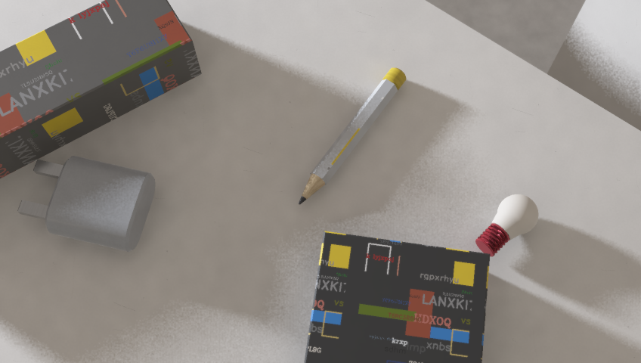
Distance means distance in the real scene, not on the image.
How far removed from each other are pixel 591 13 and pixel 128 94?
0.295m

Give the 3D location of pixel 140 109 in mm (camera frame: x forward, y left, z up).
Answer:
(446, 95, 38)

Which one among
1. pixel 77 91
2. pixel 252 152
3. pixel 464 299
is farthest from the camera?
pixel 252 152

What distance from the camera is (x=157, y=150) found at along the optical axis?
0.438 meters

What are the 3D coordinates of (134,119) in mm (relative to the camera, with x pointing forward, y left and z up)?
(444, 98, 33)

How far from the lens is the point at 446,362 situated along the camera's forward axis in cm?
37.2

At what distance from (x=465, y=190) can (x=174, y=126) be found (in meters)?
0.155

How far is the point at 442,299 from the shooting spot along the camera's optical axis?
1.255ft

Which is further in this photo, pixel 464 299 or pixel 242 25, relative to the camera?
pixel 242 25

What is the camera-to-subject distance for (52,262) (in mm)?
417

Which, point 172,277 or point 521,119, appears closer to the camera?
point 172,277

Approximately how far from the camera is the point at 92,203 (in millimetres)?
404

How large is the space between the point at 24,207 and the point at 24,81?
0.062 m

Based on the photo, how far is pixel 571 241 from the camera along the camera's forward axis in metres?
0.420

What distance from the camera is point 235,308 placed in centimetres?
40.8

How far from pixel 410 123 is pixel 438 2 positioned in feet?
2.131

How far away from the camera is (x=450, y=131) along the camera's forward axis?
441 millimetres
